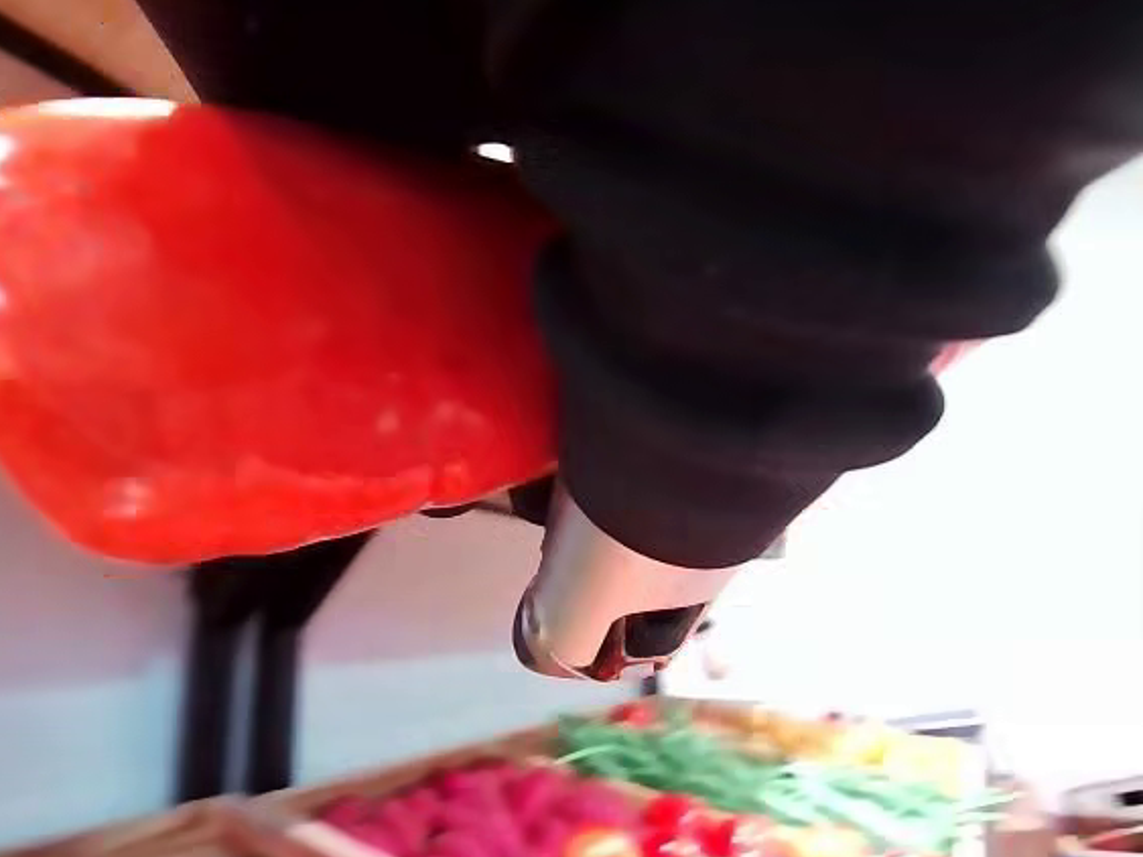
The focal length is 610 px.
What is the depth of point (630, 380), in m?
0.069
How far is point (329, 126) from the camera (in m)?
0.077
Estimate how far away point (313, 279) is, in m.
0.070
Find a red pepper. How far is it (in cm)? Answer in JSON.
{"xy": [230, 334], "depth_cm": 6.4}
